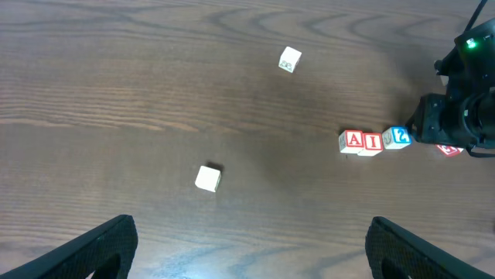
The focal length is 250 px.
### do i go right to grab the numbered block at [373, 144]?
yes

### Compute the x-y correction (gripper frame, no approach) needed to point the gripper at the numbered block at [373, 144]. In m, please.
right: 0.202 m, down: 0.114 m

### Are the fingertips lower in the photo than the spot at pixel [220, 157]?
yes

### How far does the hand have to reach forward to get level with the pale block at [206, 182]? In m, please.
roughly 0.242 m

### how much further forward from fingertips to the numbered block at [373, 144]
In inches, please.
roughly 11.5 in

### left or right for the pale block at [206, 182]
left

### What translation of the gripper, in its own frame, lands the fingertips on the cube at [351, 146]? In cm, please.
right: 16.4 cm, down: 11.5 cm, forward: 28.9 cm

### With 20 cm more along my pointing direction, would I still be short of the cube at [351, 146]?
yes

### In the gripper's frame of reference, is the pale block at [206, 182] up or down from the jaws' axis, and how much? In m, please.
down: 0.153 m

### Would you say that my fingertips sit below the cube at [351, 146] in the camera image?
yes

